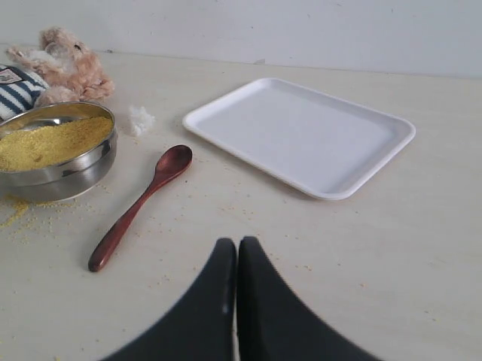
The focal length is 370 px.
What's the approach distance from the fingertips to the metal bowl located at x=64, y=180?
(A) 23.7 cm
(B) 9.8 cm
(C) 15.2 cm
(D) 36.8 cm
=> (A)
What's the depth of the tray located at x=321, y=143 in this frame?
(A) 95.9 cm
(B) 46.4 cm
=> (B)
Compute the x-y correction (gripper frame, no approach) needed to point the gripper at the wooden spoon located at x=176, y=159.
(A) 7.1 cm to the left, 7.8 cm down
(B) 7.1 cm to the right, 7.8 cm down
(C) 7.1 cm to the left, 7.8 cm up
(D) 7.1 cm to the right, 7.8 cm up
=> (A)
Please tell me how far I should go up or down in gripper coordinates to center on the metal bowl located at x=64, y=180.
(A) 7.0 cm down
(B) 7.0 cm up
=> (A)
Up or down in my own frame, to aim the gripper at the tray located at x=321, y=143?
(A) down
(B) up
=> (A)
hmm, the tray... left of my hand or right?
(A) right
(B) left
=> (A)
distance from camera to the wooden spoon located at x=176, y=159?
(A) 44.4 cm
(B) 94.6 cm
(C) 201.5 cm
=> (A)
